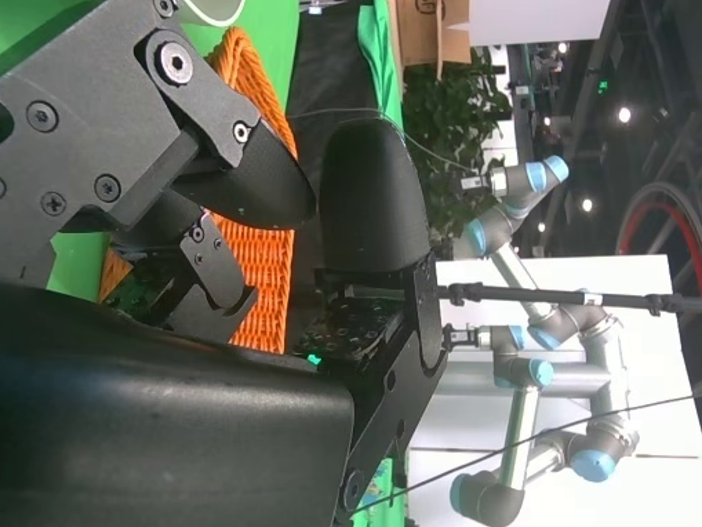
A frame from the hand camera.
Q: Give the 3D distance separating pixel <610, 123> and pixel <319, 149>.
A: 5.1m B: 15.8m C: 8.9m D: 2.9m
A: A
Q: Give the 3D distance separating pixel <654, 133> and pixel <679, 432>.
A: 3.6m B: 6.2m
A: A
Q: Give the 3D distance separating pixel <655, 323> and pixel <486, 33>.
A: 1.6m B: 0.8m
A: A
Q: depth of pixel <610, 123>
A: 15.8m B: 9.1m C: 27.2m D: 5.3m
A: D
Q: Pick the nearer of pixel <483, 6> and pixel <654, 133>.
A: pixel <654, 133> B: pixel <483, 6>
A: B
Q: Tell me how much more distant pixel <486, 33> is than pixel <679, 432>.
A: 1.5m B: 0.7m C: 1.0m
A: C
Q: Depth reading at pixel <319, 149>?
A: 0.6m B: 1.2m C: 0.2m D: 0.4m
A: B
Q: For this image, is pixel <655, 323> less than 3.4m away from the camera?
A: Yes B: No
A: A
